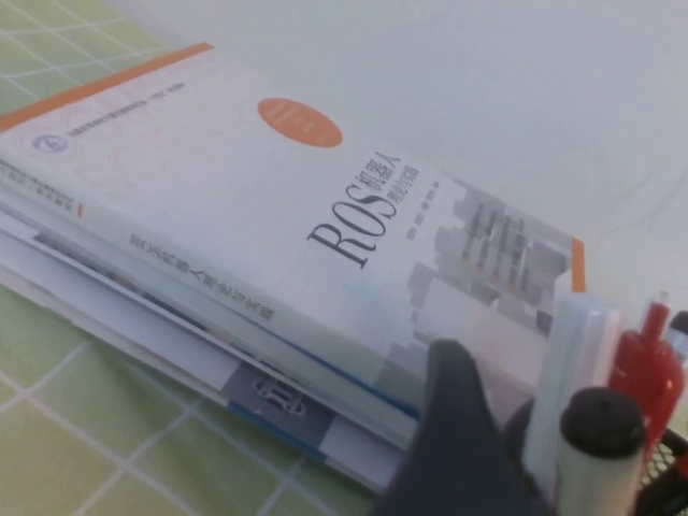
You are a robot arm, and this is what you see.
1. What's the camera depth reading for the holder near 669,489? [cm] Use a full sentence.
In camera coordinates, the holder near 669,489 has a depth of 18.7 cm.
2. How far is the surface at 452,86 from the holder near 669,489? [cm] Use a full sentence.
A string stretched from the surface at 452,86 to the holder near 669,489 would measure 33.8 cm.
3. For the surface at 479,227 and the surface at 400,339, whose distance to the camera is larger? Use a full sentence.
Depth comparison of the surface at 479,227 and the surface at 400,339: the farther is the surface at 479,227.
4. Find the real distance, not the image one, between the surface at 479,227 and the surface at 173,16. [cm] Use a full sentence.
The segment joining the surface at 479,227 and the surface at 173,16 has a length of 33.5 cm.
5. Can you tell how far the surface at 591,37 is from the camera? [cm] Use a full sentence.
From the look of it, the surface at 591,37 is 41.9 cm from the camera.
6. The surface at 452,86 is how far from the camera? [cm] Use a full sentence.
From the look of it, the surface at 452,86 is 46.5 cm from the camera.
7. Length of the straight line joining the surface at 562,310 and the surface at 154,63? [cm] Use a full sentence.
The surface at 562,310 and the surface at 154,63 sit about 27.5 cm from each other.
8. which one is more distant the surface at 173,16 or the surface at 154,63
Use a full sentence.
As for the surface at 173,16 and the surface at 154,63, the farther away is the surface at 173,16.
